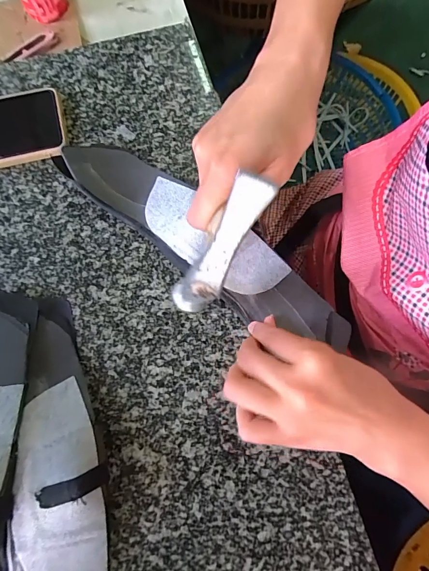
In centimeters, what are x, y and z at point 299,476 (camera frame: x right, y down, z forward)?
(7.0, 15.9, 28.3)

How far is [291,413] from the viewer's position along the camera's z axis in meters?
0.225

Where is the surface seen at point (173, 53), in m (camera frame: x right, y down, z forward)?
(-0.046, -0.260, 0.382)

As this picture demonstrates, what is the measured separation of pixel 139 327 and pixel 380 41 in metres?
1.505

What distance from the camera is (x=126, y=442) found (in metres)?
0.287

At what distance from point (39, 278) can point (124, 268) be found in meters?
0.080

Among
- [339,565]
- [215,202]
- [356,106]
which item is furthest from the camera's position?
[356,106]

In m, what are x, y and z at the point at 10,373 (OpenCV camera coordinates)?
(-0.162, 0.069, 0.269)

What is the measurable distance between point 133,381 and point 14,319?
0.115 m

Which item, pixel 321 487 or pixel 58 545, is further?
pixel 321 487

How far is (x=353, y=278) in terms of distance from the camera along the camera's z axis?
33.0 centimetres

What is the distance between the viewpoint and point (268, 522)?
10.81 inches

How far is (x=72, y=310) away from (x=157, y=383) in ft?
0.340

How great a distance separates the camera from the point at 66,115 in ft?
1.183

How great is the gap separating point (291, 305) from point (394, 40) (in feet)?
4.793

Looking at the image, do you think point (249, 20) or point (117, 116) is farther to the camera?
point (249, 20)

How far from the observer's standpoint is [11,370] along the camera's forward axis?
0.888 feet

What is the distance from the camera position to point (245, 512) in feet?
0.906

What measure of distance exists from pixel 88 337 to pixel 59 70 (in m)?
0.298

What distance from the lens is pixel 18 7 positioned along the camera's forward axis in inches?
16.24

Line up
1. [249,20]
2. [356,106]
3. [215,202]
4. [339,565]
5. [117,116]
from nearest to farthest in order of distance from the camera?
[215,202]
[339,565]
[117,116]
[249,20]
[356,106]

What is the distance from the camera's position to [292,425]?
0.228 meters

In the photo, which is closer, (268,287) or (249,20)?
(268,287)
